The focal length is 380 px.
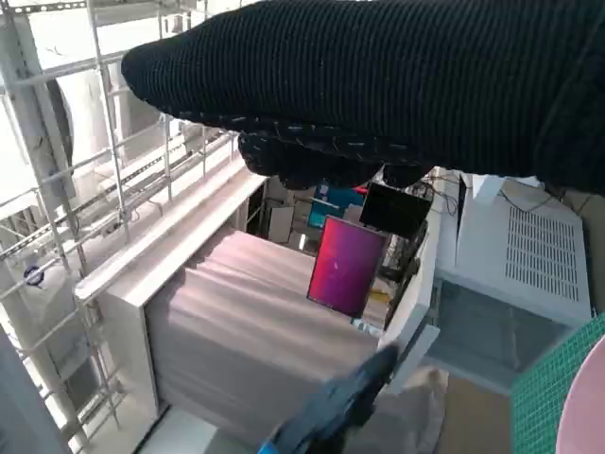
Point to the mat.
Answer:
(559, 388)

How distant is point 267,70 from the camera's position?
0.07 meters

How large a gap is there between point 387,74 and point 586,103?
0.03 m

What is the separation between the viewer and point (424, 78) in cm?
6.5

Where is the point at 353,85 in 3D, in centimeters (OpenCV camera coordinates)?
(0.9, -2.5, 6.9)

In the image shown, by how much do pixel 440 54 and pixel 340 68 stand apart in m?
0.02

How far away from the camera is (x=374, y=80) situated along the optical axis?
67 mm

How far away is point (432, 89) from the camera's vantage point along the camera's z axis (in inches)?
2.55

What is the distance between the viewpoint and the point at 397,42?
6.6cm

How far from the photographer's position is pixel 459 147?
0.221 ft

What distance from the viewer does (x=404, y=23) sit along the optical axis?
0.07 metres

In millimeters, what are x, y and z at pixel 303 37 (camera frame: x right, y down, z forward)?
(0, -35, 70)

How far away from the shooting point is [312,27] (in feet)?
0.23
